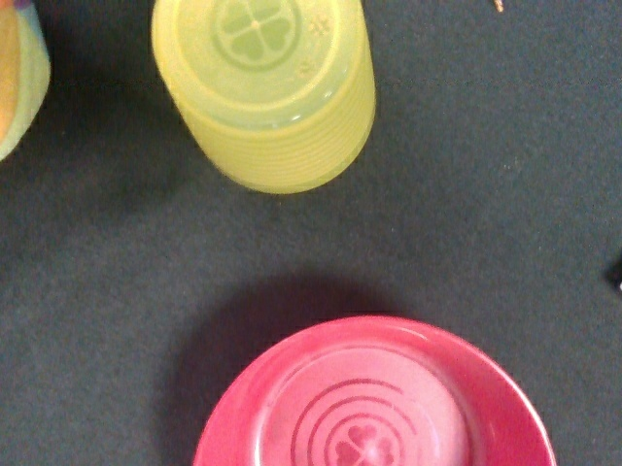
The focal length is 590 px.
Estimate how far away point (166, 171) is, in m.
0.24
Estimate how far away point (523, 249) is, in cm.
23.4
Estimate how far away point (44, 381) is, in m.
0.23
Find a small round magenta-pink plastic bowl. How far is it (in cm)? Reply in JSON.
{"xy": [373, 397], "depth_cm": 22.9}
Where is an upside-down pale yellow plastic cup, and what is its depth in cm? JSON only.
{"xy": [267, 88], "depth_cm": 15.3}
